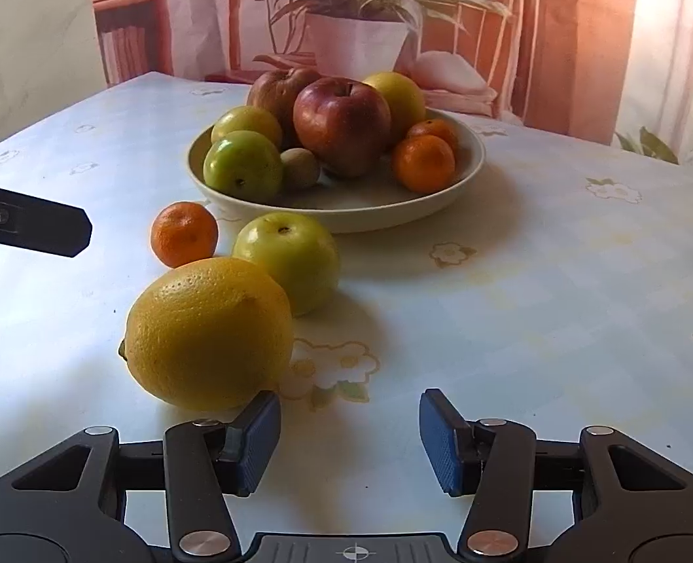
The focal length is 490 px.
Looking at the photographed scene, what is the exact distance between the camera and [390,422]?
0.574ft

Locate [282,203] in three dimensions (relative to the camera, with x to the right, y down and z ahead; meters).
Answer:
(-0.039, -0.047, 0.292)

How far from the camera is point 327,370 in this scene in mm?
196

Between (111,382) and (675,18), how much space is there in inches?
22.76

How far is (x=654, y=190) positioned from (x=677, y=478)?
1.101 feet

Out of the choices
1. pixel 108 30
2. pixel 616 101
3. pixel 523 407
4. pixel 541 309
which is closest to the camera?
pixel 523 407

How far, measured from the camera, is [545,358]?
0.196 meters

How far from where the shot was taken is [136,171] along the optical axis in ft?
1.156

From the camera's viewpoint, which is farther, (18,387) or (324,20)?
(324,20)

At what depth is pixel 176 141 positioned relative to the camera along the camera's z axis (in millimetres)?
393

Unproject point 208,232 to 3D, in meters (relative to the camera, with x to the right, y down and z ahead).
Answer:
(-0.069, -0.025, 0.238)

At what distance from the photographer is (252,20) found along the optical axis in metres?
0.599

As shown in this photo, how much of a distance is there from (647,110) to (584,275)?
1.149 ft

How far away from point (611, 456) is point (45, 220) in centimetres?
17.7

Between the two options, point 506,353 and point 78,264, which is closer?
point 506,353

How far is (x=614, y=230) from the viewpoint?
276 mm

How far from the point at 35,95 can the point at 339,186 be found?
0.956m

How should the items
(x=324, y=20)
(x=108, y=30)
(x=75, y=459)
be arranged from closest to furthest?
(x=75, y=459) → (x=324, y=20) → (x=108, y=30)

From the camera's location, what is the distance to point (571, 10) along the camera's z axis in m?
0.424

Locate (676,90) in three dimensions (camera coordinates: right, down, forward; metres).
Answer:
(0.361, -0.211, 0.416)

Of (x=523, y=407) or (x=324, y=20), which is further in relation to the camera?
(x=324, y=20)

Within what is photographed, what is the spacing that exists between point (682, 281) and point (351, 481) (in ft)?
0.719

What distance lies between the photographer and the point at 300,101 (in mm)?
293
